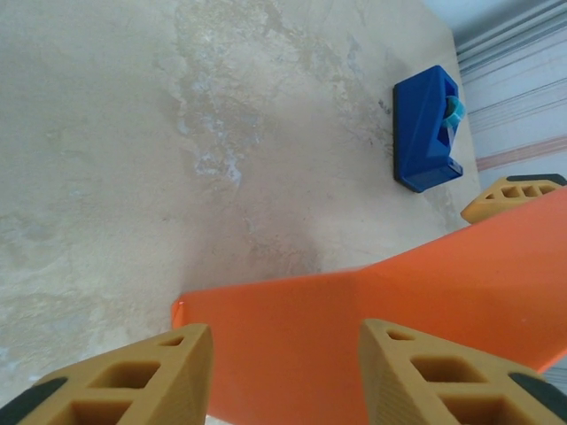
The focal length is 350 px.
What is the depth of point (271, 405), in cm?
15.6
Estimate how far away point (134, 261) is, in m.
0.216
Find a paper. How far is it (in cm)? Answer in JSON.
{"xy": [292, 332], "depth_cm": 15.1}
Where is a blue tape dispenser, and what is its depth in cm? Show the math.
Pixel: (427, 128)
Edge pixels: (428, 68), (428, 188)
Apparent size = 188 - 68 = 120 px
Actual size ≈ 15.8 cm
Depth = focal length * actual size / apparent size = 350 * 15.8 / 120 = 46.1 cm
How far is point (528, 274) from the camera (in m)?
0.098
